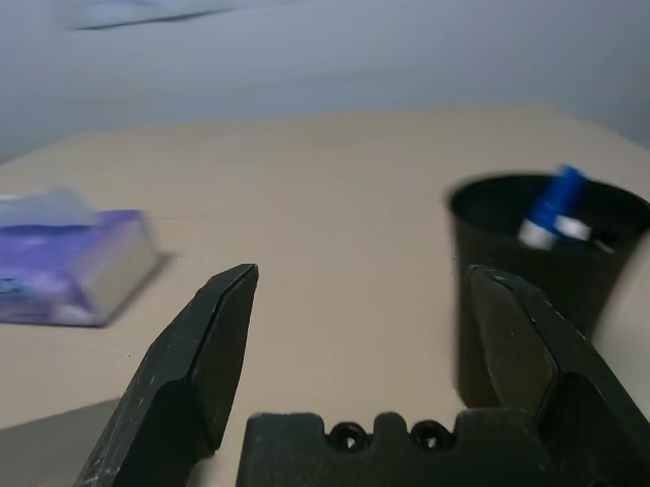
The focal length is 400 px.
[request] Estimate the distance between the camera and the blue-white pen at (554, 206). (in m) Round it.
[reply] about 0.20 m
[request] depth check: point (402, 154) beyond the black cup at (554, 285)? (yes/no)
[reply] yes
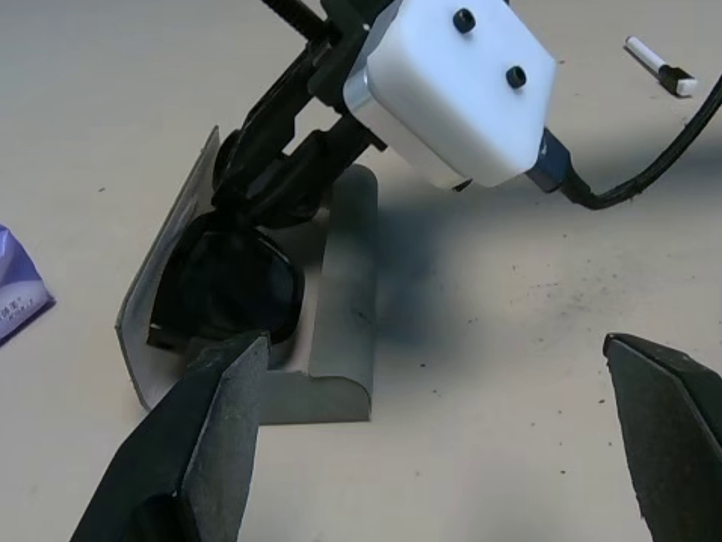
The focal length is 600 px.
[request] Estimate the distance between the camera and point (473, 394). (in m) Round it.
[reply] about 0.21 m
[request] depth check: point (617, 29) beyond point (132, 183)? (yes/no)
[reply] yes
